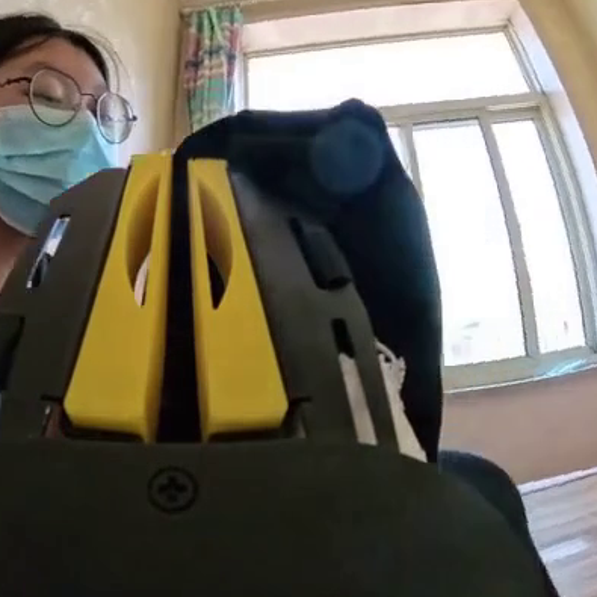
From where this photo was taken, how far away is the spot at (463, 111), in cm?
About 218.6 cm
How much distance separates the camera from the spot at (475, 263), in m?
About 2.118 m
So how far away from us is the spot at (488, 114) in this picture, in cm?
About 218.7 cm
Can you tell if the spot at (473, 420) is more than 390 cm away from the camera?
Nope
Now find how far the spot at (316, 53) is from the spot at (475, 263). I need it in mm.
About 1525 mm
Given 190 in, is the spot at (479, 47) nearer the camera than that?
Yep
